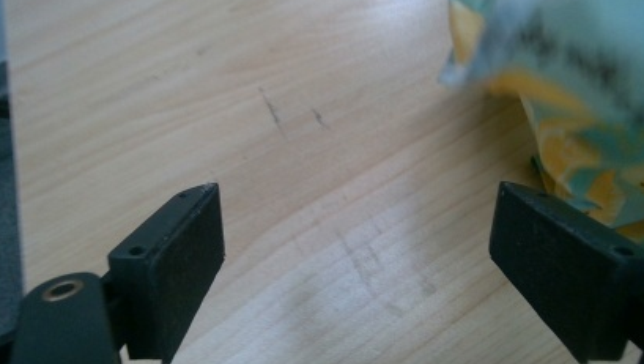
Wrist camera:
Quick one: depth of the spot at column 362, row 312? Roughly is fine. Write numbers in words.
Five inches
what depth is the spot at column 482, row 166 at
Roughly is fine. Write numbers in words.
Six inches
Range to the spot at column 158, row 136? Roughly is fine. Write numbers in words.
Eight inches
